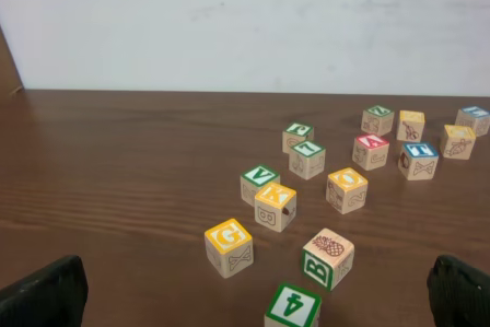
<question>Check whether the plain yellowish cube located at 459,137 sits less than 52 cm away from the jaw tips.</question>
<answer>Yes</answer>
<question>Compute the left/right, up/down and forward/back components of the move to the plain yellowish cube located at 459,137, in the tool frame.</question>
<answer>Right 24.0 cm, down 9.5 cm, forward 30.6 cm</answer>
